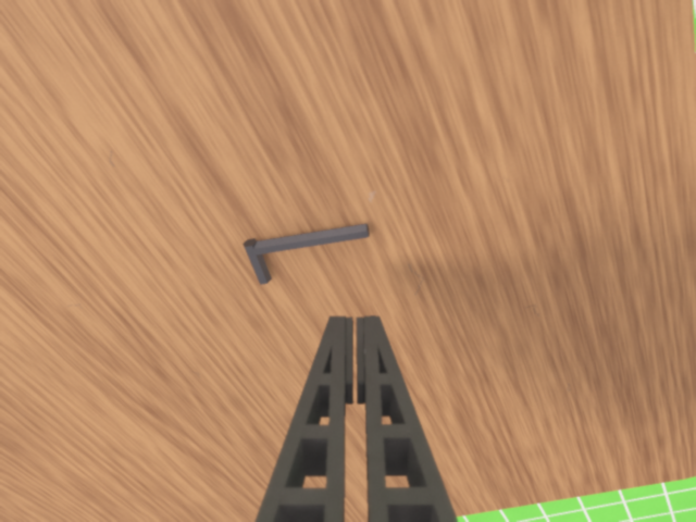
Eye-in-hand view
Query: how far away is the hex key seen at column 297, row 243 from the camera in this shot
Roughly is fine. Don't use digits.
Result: Fifteen centimetres
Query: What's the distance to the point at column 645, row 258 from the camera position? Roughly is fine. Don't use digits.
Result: Fifteen centimetres
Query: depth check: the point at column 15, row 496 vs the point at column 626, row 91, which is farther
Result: The point at column 15, row 496
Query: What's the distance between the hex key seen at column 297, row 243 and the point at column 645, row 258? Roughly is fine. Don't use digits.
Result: Ten centimetres
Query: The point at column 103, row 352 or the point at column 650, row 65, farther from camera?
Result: The point at column 103, row 352
